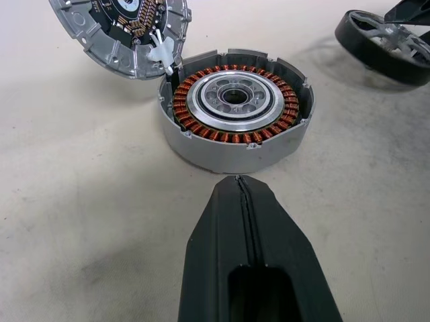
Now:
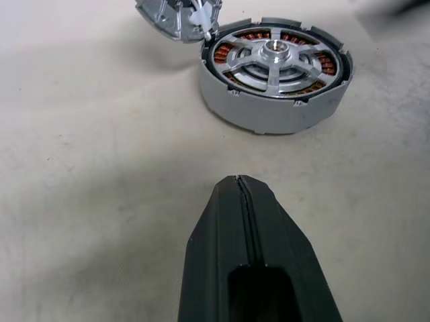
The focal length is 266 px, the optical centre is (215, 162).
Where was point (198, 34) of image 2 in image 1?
[158, 70]
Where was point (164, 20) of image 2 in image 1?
[116, 61]
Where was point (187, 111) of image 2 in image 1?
[149, 149]
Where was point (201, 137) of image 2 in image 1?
[163, 177]
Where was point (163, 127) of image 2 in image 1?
[124, 169]
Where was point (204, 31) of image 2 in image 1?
[165, 67]
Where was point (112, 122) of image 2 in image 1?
[69, 166]
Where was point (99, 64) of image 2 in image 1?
[56, 101]
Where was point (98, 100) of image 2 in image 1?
[54, 142]
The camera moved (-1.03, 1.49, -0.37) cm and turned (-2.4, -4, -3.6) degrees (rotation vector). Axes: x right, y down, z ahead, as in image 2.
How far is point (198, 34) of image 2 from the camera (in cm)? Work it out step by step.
In image 1: (158, 70)
Lens distortion: small
Corrected for the turn = (158, 70) rotated by (2.4, 4, 3.6) degrees = (183, 56)
Disparity in y = 56 - 34 = 22 px
Pixels from centre = 56 - 162 = -106 px
Depth = (focal length * move down - pixels from centre * move ahead) / disparity = (266 * 1.49 - (-106) * (-0.37)) / 22 = (396.34 - 39.22) / 22 = 357.12 / 22 = 16.2 cm
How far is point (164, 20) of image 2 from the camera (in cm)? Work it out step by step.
In image 1: (116, 61)
Lens distortion: small
Corrected for the turn = (116, 61) rotated by (2.4, 4, 3.6) degrees = (142, 45)
Disparity in y = 45 - 20 = 25 px
Pixels from centre = 45 - 162 = -117 px
Depth = (focal length * move down - pixels from centre * move ahead) / disparity = (266 * 1.49 - (-117) * (-0.37)) / 25 = (396.34 - 43.29) / 25 = 353.05 / 25 = 14.1 cm
